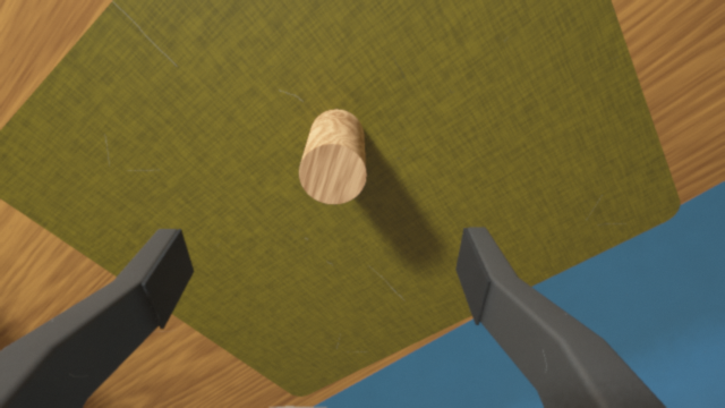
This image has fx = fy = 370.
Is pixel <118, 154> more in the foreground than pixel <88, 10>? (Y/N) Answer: N
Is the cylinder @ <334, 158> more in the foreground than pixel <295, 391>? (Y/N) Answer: Y
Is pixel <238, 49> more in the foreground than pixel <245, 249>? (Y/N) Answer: Y
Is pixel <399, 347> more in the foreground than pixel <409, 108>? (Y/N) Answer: N
